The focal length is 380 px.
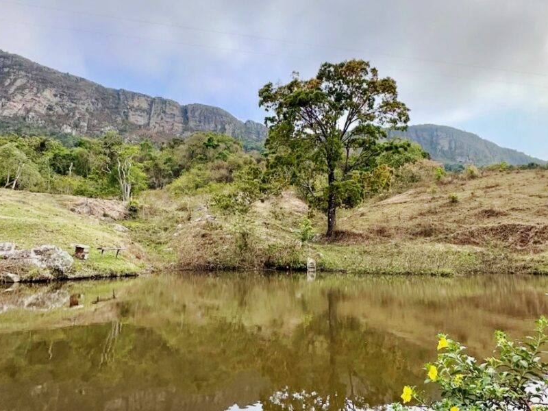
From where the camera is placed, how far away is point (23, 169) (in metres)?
42.9

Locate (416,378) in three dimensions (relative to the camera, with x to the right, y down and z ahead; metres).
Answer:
(1.93, 2.35, 5.13)

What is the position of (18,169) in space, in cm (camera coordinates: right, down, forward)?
(-2870, -404, 4230)

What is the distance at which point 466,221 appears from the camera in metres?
25.2

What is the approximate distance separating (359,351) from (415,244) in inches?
696

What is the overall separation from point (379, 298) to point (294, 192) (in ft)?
83.9

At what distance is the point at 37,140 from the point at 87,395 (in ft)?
234

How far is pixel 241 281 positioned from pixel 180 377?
10672mm

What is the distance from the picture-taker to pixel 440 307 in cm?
1024

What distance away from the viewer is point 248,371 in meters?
5.48

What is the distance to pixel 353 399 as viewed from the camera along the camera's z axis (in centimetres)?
450

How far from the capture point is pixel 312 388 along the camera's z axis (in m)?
4.78

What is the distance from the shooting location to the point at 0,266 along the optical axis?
12.8 meters

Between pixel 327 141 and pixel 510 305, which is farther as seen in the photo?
pixel 327 141

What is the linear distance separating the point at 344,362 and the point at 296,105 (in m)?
18.4

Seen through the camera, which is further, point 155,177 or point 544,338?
point 155,177

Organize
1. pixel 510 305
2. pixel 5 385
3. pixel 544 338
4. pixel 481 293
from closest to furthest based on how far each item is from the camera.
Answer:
pixel 544 338 < pixel 5 385 < pixel 510 305 < pixel 481 293

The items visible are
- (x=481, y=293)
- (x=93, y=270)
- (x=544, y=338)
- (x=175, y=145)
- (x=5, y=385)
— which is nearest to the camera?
(x=544, y=338)

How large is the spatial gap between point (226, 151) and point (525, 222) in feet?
146

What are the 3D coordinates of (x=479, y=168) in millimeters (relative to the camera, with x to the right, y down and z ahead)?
(24167, -4386, 44319)

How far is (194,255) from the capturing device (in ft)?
64.2

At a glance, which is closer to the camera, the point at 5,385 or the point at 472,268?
the point at 5,385

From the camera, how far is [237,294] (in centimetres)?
1249
